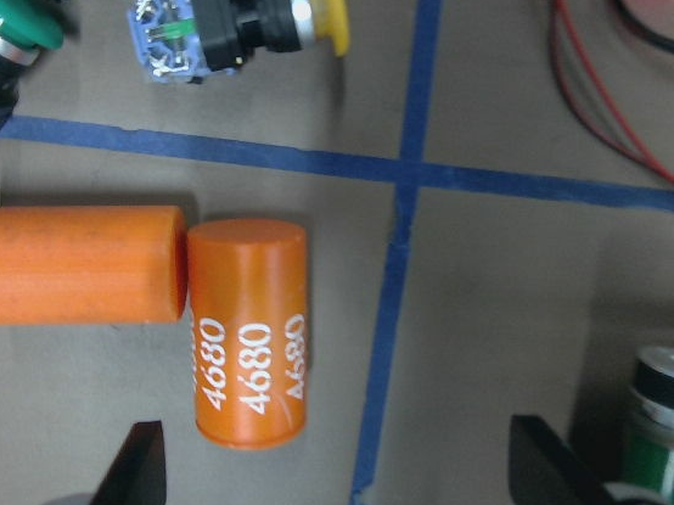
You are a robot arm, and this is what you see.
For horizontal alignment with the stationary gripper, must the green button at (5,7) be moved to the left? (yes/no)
no
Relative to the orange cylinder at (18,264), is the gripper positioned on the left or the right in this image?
right
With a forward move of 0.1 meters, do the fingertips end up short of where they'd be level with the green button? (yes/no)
no
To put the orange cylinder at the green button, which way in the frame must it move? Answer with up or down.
up
